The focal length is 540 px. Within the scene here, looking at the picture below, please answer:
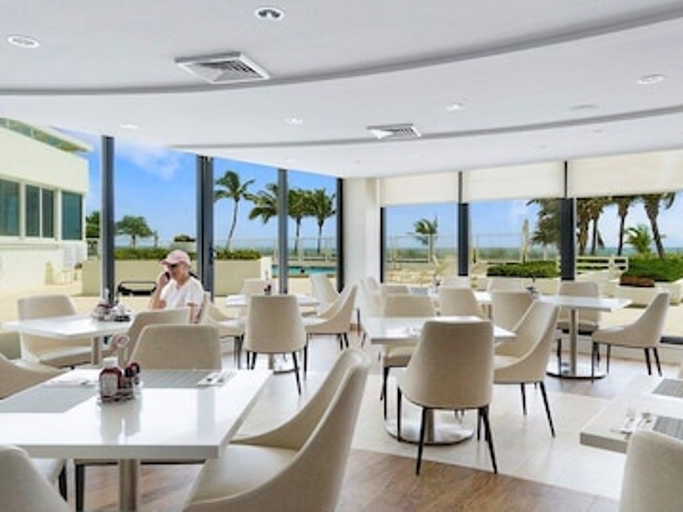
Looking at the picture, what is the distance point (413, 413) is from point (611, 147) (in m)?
4.03

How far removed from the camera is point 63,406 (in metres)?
2.11

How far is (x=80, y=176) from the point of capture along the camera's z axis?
20.7 feet

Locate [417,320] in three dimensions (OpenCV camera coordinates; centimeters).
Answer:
(66, 55, 456)

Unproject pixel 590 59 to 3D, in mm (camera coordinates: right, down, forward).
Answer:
(1633, -1279, 3438)

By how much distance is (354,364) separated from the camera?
6.78ft

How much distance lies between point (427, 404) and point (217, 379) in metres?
1.45

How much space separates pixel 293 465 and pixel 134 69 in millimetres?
3166

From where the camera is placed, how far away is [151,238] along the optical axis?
6.87 meters

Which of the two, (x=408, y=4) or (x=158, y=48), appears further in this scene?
(x=158, y=48)

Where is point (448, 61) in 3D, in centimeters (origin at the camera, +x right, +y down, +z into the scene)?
(72, -129, 355)

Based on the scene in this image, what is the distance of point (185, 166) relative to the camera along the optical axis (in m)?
7.30

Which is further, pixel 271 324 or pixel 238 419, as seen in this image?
pixel 271 324

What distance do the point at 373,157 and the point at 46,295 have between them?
13.7 feet

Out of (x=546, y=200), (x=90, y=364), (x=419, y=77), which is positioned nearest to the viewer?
(x=419, y=77)

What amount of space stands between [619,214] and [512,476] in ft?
16.8

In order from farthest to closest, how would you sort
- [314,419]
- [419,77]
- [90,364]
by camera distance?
[90,364], [419,77], [314,419]

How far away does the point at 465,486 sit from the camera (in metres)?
3.11

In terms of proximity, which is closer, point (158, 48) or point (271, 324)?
point (158, 48)

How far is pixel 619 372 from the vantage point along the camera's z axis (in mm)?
5878

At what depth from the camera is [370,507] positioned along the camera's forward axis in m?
2.88

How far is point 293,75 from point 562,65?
1.88 metres

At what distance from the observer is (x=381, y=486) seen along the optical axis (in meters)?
3.13
